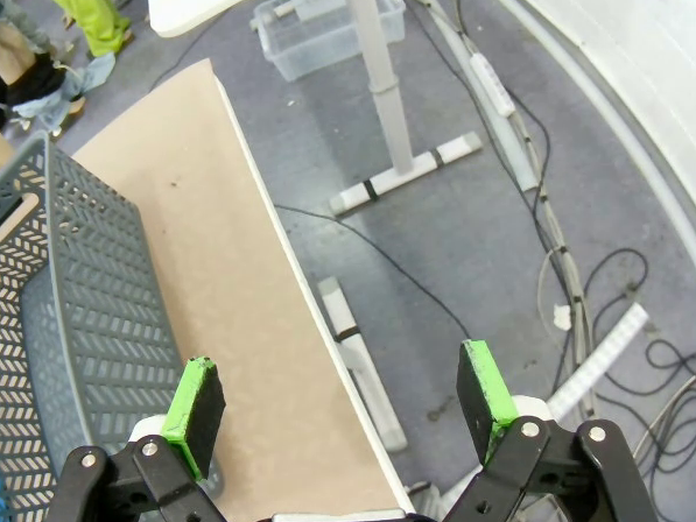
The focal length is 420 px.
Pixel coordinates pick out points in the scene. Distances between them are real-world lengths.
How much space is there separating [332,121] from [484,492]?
142.0 cm

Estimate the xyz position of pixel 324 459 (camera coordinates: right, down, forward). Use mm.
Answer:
(-16, 135, 268)

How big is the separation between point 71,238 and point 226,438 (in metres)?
0.18

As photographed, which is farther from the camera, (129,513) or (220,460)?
(220,460)

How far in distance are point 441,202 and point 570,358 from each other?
22.85 inches

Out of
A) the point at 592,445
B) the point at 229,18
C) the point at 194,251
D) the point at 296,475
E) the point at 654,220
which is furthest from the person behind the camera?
the point at 229,18

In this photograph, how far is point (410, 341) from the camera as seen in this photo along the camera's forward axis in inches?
44.87

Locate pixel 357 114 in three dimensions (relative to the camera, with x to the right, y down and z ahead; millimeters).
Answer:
(31, -492, 1379)

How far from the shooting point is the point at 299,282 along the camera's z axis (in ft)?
1.01

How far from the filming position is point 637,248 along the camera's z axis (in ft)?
3.41

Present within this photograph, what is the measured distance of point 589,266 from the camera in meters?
1.07

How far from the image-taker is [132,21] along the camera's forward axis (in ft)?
6.43

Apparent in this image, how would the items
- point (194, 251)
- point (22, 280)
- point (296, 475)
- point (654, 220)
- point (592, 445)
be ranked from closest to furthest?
point (592, 445)
point (296, 475)
point (194, 251)
point (22, 280)
point (654, 220)

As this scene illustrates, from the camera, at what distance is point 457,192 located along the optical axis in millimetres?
1219

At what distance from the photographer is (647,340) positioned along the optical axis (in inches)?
38.09

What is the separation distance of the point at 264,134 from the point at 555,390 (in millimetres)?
1245

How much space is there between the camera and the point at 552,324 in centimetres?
105.7

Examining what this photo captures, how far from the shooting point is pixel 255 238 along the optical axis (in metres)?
0.33

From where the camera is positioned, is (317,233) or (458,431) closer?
(458,431)

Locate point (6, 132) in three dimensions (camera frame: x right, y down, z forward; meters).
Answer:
(-2.260, -0.862, 2.068)

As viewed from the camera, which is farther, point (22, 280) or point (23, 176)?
point (22, 280)

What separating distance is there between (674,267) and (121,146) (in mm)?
1349

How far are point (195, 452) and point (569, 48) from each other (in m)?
1.59
